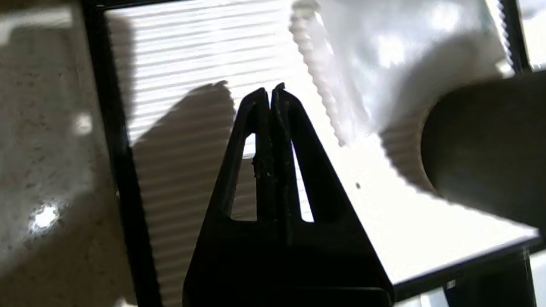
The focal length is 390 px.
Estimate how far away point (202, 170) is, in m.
0.16
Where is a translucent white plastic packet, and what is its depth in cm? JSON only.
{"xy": [399, 42], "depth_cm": 16.6}
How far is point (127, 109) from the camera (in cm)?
15.5
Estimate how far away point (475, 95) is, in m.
0.16
